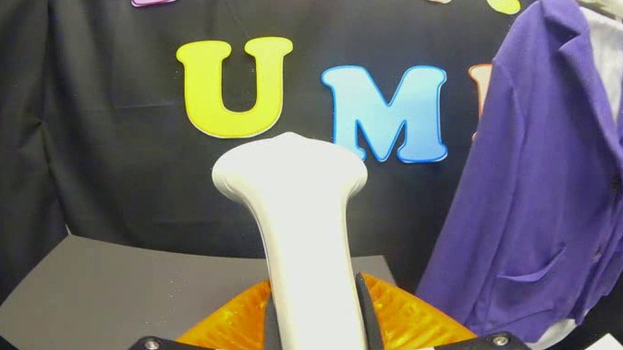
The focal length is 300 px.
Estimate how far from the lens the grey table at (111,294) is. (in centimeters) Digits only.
30.5
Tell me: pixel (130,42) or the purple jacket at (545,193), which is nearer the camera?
purple jacket at (545,193)
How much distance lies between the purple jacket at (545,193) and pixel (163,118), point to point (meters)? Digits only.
0.844
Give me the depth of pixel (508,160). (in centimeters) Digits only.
28.3
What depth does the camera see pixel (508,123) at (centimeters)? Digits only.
27.5
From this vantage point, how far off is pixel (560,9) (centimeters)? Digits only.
20.8
